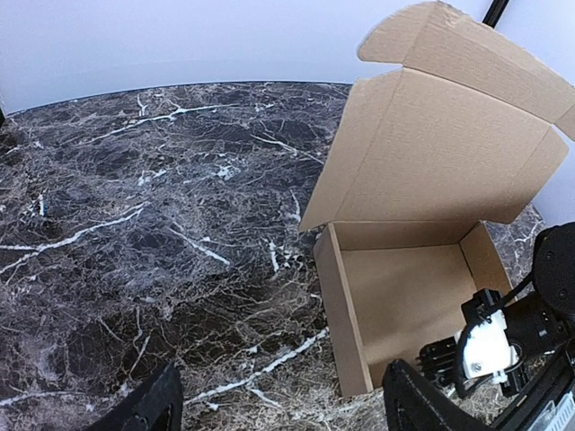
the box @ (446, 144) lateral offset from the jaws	15 centimeters to the right
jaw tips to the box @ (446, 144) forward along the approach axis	20 centimeters
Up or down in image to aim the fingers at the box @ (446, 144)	up
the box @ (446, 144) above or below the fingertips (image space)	above
